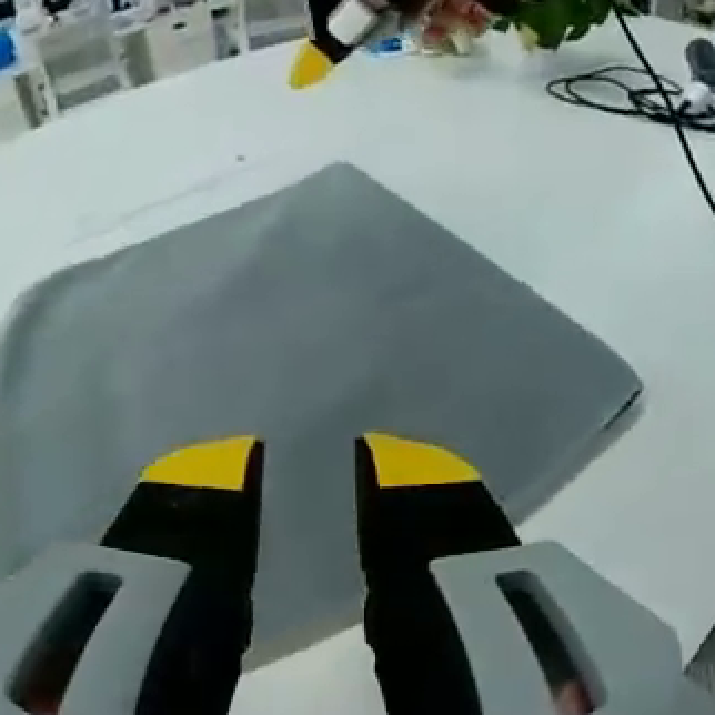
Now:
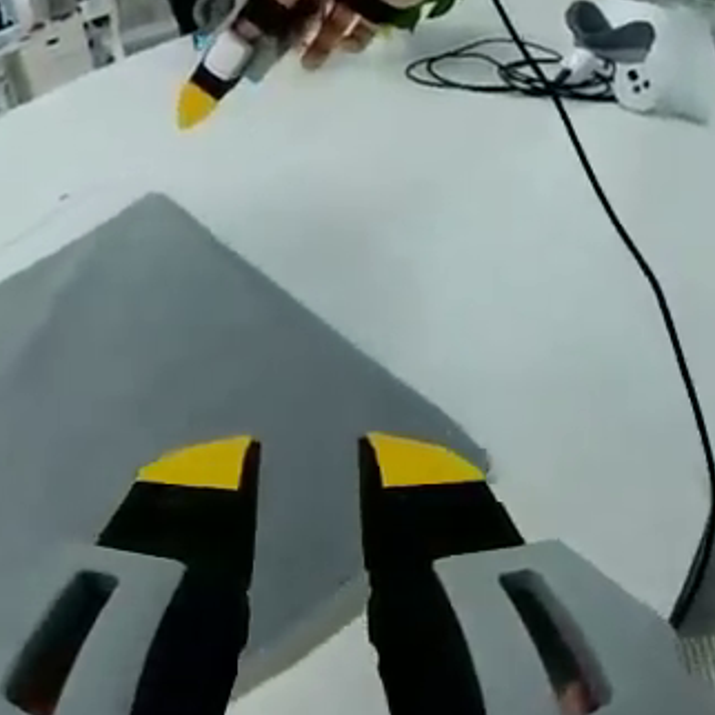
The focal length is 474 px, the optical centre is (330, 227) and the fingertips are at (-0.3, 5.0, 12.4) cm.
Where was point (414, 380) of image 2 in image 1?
[590, 332]
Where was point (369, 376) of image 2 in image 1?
[561, 329]
